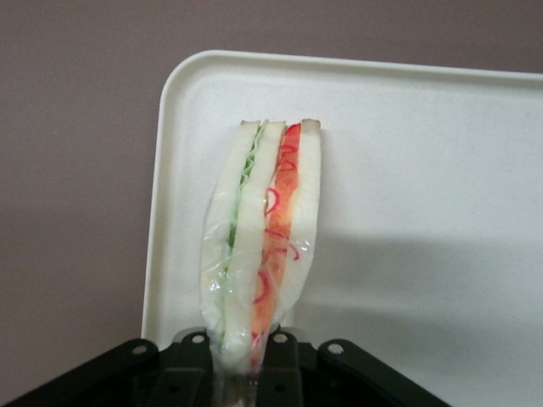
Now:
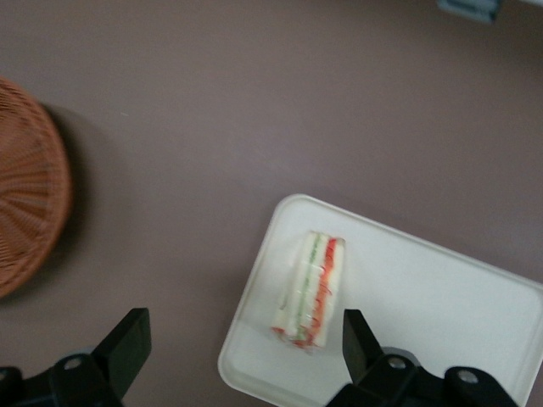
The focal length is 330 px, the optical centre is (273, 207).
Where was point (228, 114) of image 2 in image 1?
out of view
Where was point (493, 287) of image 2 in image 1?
out of view
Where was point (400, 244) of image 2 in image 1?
[439, 98]
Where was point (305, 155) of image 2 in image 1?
out of view
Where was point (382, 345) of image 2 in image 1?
[448, 320]
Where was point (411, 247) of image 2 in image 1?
[468, 97]
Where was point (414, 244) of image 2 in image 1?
[472, 89]
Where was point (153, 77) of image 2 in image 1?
out of view
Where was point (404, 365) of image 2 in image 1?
on the gripper
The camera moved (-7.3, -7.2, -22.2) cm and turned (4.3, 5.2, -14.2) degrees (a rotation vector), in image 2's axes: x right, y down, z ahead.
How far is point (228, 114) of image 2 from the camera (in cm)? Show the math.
In image 1: out of view, so can't triangulate
Estimated depth ~ 43.7 cm
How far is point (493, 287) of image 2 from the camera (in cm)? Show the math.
In image 1: out of view, so can't triangulate
Estimated depth ~ 41.5 cm
